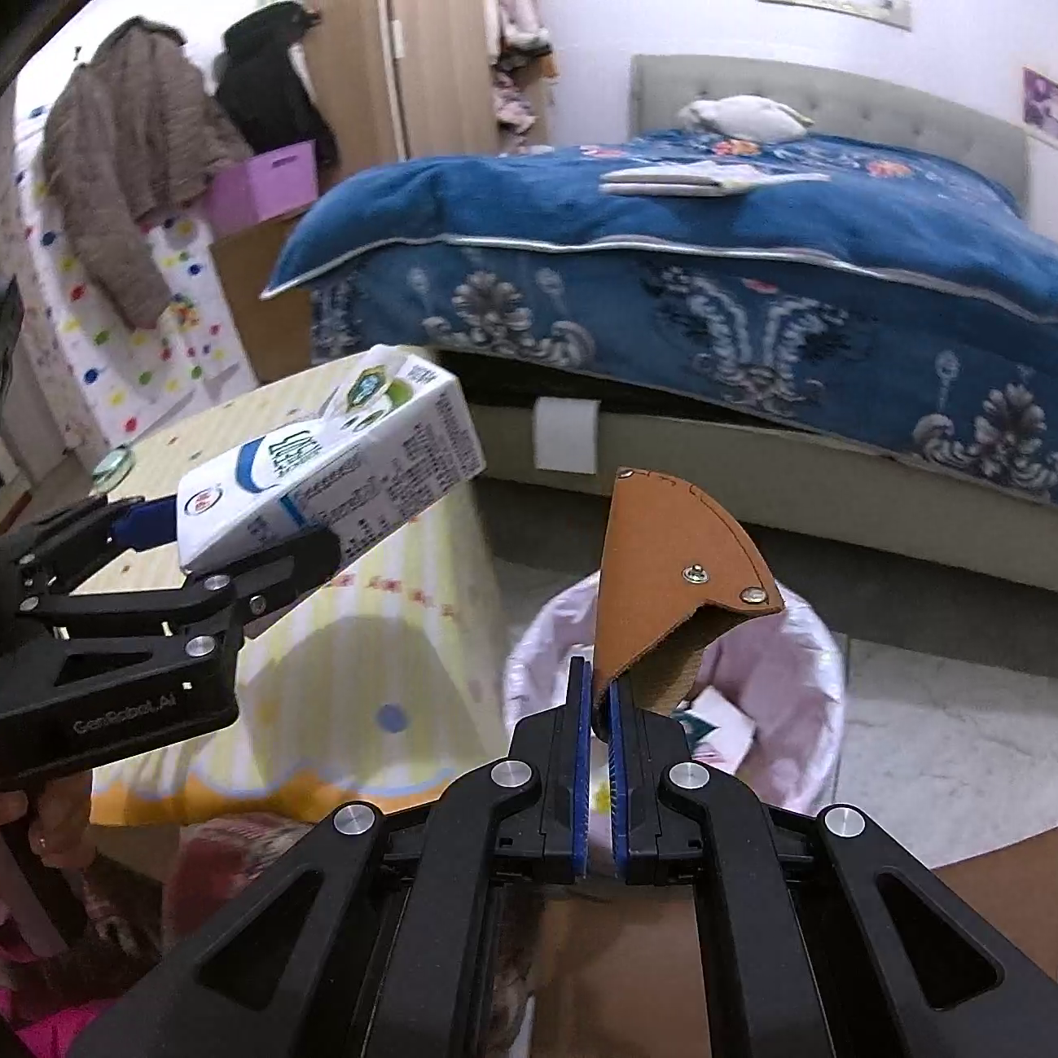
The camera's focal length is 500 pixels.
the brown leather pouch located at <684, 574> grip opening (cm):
5.3
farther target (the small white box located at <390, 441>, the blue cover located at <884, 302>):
blue cover
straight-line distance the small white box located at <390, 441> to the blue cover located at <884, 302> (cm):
45.0
